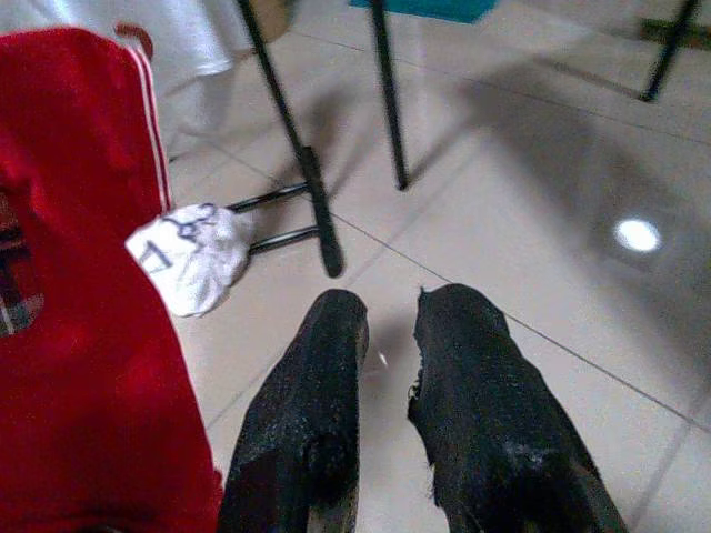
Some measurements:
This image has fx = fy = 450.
Relative to the camera, point [92, 44] sits at a depth of 26.6 centimeters.
Point [593, 121] is farther from the camera than point [92, 177] by 68.7 centimeters.
The nearer to the camera, of point [141, 57] and point [389, 190], is point [141, 57].
The camera is separated from point [523, 399] by 6.1 centimeters.
The picture puts point [610, 140] at a depth of 92.9 centimeters.
